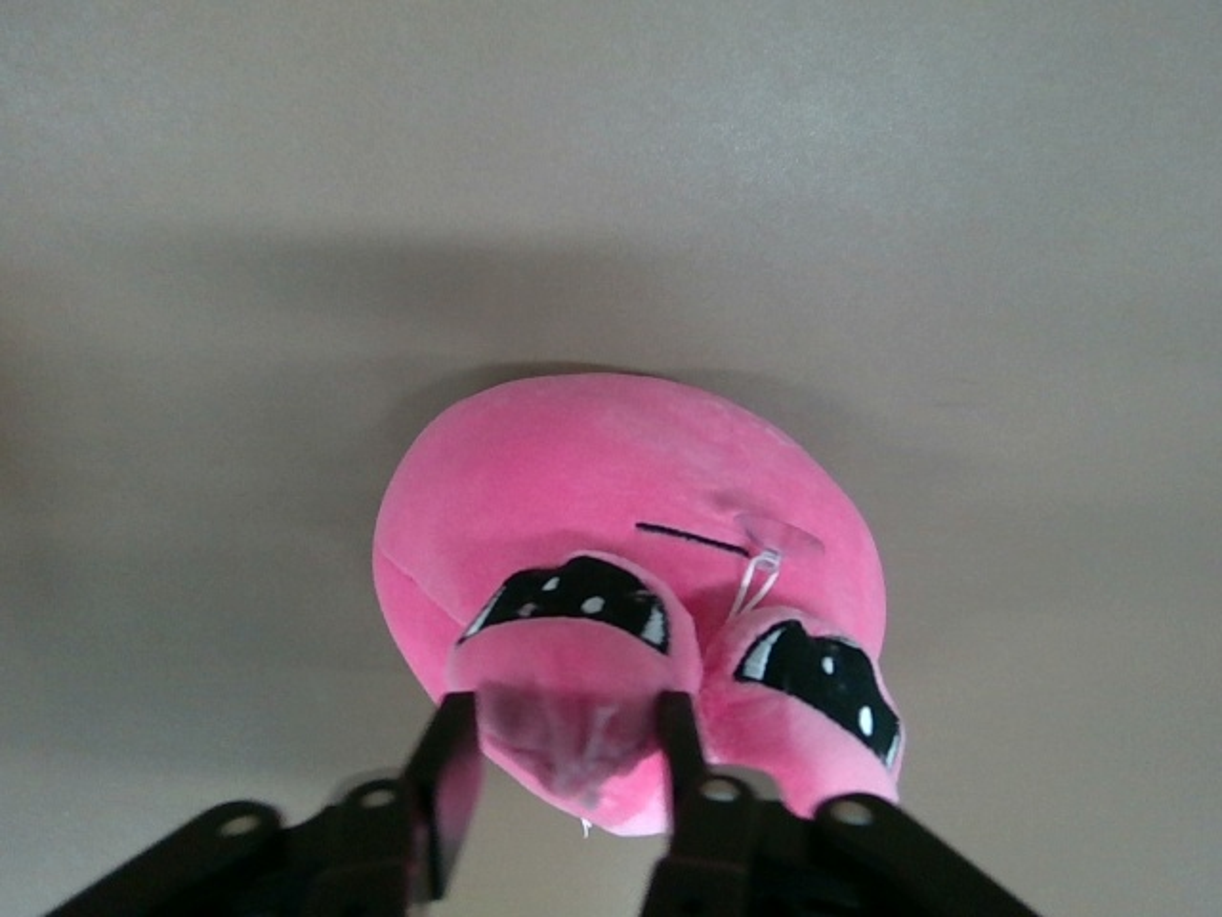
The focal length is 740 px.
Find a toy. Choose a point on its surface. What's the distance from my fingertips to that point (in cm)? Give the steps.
Where the fingertips would meet: pixel (567, 730), depth ≈ 16.4 cm
Toy: pixel (600, 543), depth ≈ 19.6 cm
Ahead = object depth - fingertip depth = 19.6 - 16.4 = 3.2 cm
Right of the fingertips ≈ 0.7 cm
Down from the fingertips ≈ -3.8 cm
Straight-line distance = sqrt(ahead^2 + right^2 + down^2) = sqrt(3.2^2 + 0.7^2 + (-3.8)^2) = 5.0 cm
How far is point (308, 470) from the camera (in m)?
0.335
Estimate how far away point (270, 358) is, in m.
0.317
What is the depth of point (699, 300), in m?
0.304
